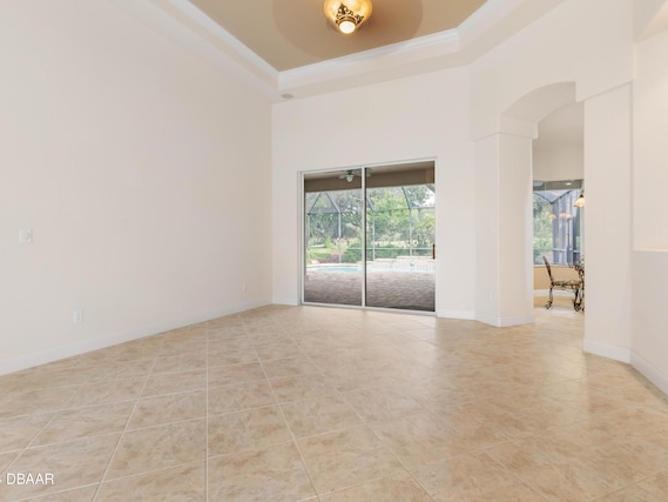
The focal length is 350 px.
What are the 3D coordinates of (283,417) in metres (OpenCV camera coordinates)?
(-0.33, 1.08, 2.24)

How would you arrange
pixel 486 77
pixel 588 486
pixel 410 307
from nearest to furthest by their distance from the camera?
1. pixel 588 486
2. pixel 486 77
3. pixel 410 307

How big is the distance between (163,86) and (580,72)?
4.77m

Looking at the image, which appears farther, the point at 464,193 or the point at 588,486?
the point at 464,193

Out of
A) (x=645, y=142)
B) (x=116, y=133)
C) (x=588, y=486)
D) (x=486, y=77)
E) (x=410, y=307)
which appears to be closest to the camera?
(x=588, y=486)

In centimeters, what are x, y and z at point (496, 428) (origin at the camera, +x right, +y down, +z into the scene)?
(98, 107, 208)

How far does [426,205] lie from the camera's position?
5754 mm

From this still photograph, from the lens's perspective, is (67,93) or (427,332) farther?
(427,332)

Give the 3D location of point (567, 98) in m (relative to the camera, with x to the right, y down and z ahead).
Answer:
(2.86, -1.87, 4.22)

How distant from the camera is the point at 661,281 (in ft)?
8.78

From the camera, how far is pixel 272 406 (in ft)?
7.90

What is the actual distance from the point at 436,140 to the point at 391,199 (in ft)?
4.26

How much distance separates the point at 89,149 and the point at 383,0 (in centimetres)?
367

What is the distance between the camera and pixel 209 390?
2.67 m

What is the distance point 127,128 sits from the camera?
3.95 meters

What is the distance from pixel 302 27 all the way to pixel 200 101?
5.68 ft

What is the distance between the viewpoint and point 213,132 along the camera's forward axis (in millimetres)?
5133

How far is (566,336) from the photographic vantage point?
4165mm

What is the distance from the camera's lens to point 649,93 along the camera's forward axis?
9.93 feet

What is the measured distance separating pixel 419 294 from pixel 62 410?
6.08 m

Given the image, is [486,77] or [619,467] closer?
[619,467]

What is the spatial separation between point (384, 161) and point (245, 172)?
2.32m

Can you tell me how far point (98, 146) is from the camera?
12.0ft
